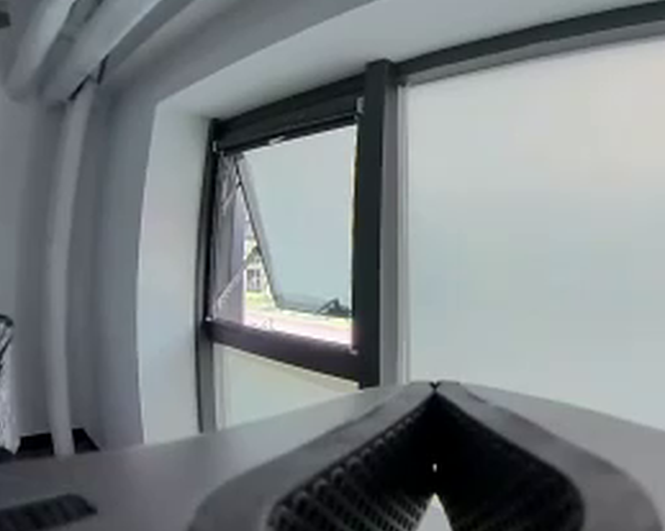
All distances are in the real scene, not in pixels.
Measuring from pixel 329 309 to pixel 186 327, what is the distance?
0.593m

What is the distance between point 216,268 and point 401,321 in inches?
35.64

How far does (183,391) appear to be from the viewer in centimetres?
163.0

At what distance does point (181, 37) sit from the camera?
4.391ft

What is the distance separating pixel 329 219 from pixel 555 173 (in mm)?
836

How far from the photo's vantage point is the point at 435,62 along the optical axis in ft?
3.083

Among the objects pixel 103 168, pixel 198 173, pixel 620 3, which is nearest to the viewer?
pixel 620 3

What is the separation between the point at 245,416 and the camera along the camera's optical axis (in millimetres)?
1644

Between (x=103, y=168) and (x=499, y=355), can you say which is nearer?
(x=499, y=355)

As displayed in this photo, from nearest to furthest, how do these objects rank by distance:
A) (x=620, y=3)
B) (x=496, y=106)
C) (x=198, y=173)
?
(x=620, y=3)
(x=496, y=106)
(x=198, y=173)

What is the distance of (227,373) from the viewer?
1.705 metres

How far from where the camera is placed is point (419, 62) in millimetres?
974

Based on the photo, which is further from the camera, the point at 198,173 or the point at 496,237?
the point at 198,173

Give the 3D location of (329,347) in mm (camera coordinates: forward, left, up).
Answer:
(1194, 11, -246)

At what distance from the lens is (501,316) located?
912 mm

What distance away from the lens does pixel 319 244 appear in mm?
1537

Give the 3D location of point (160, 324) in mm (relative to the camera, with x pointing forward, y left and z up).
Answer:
(1552, 673, -240)

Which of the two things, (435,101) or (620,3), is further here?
(435,101)

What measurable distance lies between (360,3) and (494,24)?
0.332 meters

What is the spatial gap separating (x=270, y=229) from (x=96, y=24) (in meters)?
1.061

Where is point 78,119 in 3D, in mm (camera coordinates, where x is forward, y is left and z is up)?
(1759, 1291, 654)

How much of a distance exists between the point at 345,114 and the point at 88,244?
1.593 meters

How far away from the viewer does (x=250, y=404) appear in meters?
1.615
